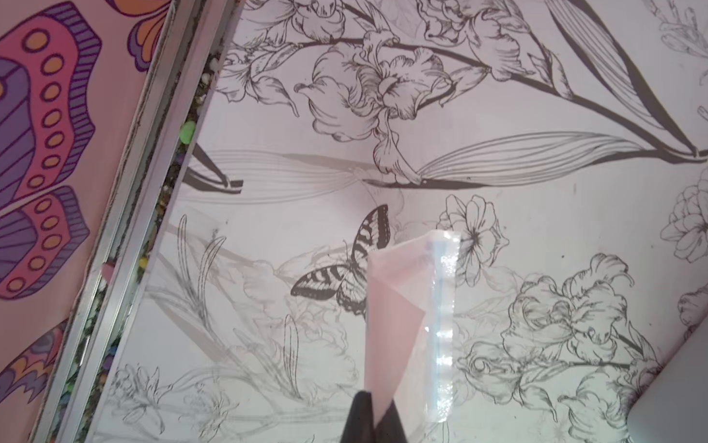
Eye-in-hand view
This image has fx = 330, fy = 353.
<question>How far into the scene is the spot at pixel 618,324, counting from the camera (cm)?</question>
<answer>roughly 23.5 cm</answer>
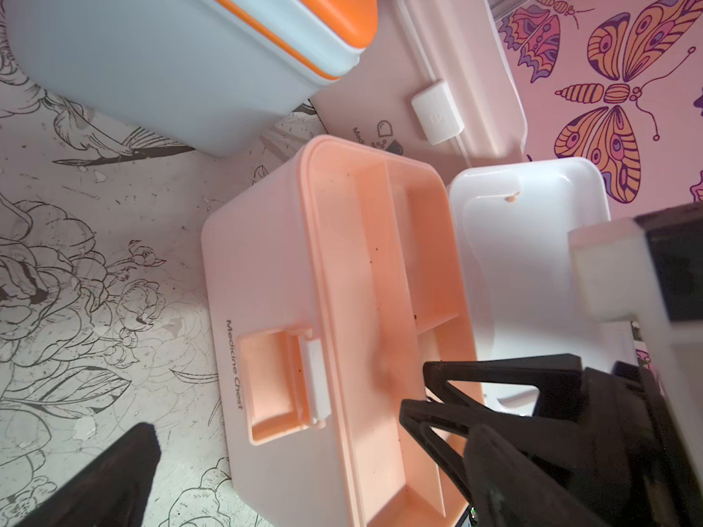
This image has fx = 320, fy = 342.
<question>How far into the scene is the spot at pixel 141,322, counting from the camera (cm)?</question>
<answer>roughly 19.2 cm</answer>
